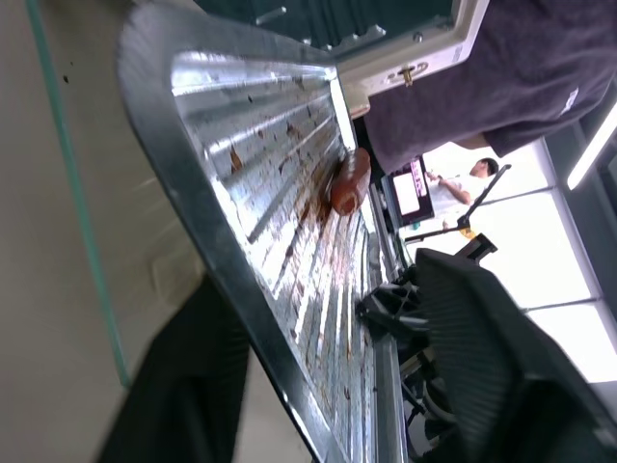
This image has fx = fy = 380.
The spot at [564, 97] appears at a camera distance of 0.82 m.
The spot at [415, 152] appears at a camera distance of 0.91 m.
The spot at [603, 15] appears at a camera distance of 0.72 m.
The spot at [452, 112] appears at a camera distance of 0.83 m.
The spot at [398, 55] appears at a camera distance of 0.32 m.
